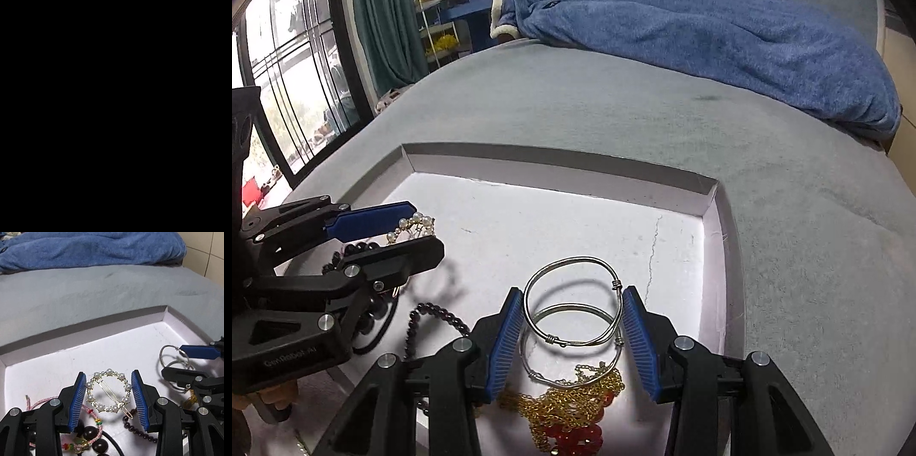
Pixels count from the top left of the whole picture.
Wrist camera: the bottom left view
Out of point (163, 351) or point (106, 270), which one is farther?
point (106, 270)

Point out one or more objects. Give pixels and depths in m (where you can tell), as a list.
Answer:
- shallow white tray [36,372]: 0.161 m
- bed [64,293]: 0.349 m
- pink cord bracelet [91,413]
- dark bead bracelet [101,447]
- round pearl hair clip [109,391]: 0.149 m
- blue blanket [86,245]: 0.633 m

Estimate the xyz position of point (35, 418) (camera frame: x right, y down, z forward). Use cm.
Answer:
(-4.4, 4.4, 6.4)

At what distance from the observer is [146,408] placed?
2.94 inches

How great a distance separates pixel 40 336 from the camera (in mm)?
164

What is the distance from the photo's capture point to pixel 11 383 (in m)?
0.143

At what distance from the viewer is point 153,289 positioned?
0.398m

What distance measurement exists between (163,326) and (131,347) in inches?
3.50

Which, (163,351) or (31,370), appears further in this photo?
(163,351)

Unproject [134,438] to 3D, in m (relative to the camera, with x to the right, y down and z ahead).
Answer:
(0.022, 0.092, 0.113)

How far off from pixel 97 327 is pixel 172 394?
134 millimetres

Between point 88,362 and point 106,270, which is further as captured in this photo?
point 106,270

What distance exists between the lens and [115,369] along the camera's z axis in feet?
0.572

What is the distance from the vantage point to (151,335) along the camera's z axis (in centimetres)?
22.2

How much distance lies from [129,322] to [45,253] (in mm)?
717

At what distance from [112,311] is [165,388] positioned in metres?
0.185

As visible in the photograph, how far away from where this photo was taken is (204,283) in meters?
0.557

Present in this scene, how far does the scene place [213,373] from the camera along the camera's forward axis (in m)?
0.169
